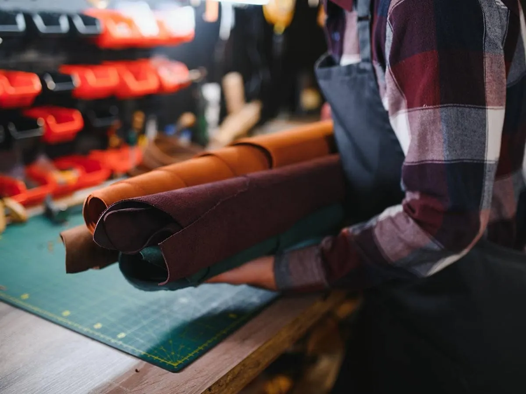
The breadth of the shirt cuff seen at (x=300, y=270) is about 0.07 meters.
In reality, the burgundy leather roll seen at (x=220, y=213) is 0.10 meters wide.
